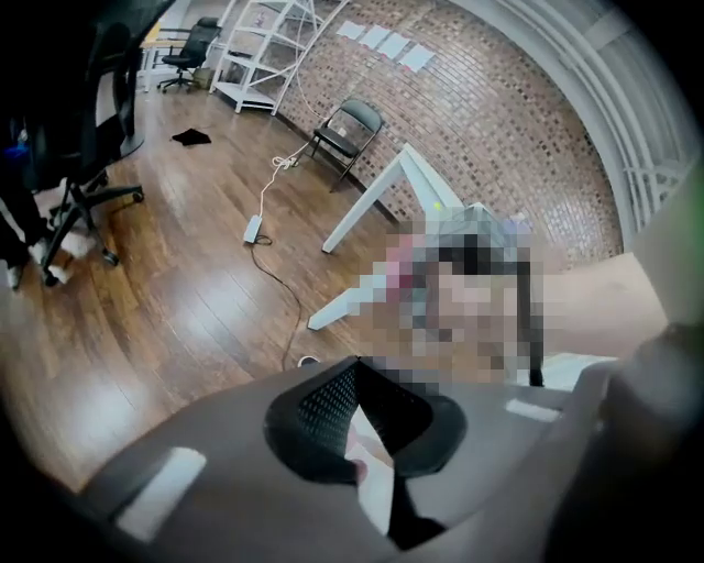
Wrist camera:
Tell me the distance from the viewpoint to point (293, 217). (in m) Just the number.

1.06

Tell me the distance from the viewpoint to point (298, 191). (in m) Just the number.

1.21

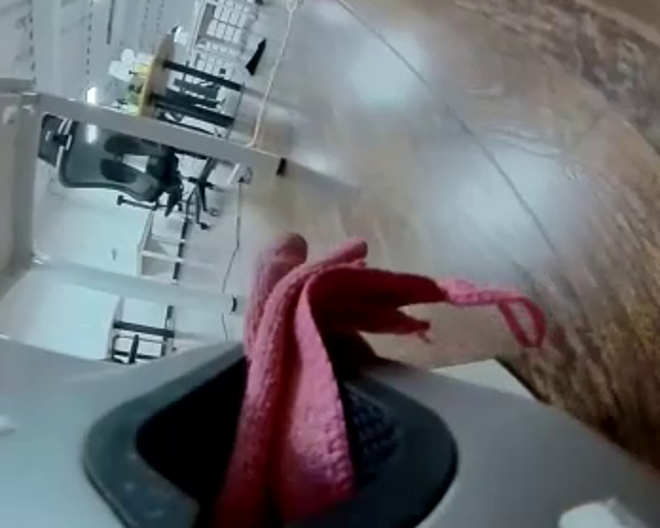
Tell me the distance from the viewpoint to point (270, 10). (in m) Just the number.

1.57

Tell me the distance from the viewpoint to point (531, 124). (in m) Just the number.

0.21

